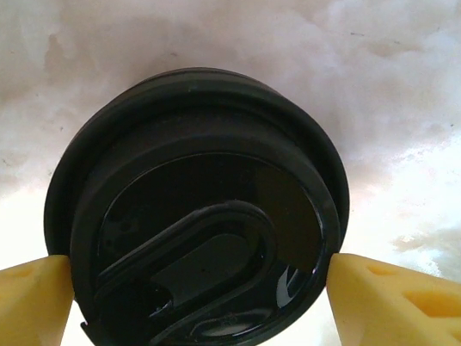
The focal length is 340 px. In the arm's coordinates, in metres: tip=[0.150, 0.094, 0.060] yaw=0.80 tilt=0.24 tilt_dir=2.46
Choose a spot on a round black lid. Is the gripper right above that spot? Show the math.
Round black lid: at (199, 191)
Where the gripper would land: (201, 270)
Error right in the picture ~ -0.001 m
Error up in the picture ~ 0.024 m
Picture right, in the arm's axes = (cos(yaw), sin(yaw)) = (cos(0.80), sin(0.80)) = (0.697, 0.717)
Picture up, in the arm's axes = (-sin(yaw), cos(yaw)) = (-0.717, 0.697)
Move = error right * picture right + error up * picture up = -0.001 * (0.697, 0.717) + 0.024 * (-0.717, 0.697) = (-0.018, 0.016) m
New position = tip + move = (0.150, 0.094) + (-0.018, 0.016) = (0.132, 0.110) m
Length of the move = sqrt((-0.018)**2 + 0.016**2) = 0.024 m
Lined up (within 0.02 m)? 0.024 >= 0.02, so no
